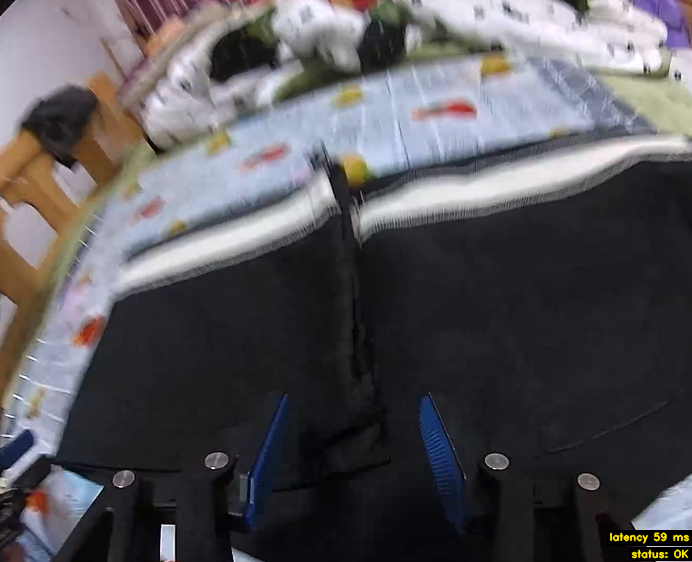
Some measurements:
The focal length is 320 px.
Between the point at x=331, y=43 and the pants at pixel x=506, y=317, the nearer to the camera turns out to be the pants at pixel x=506, y=317.
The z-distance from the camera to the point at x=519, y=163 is 22 centimetres.
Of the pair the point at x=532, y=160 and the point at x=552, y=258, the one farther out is the point at x=532, y=160.
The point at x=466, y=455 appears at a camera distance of 7 centimetres.
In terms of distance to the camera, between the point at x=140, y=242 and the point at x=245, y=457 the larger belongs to the point at x=140, y=242.
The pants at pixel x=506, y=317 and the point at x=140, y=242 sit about 48 centimetres from each other.
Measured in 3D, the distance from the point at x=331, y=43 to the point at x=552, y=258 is 51 centimetres.
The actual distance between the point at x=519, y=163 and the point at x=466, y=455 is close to 23 centimetres.
